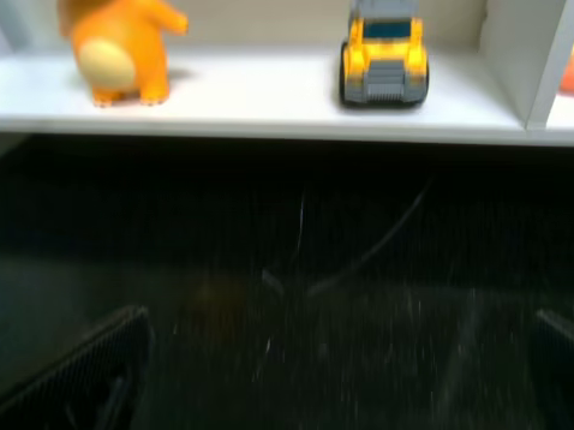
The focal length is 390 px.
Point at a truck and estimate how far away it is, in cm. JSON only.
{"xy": [383, 58], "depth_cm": 25.6}
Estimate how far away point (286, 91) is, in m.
0.319
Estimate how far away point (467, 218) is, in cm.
34.0
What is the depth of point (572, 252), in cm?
30.2
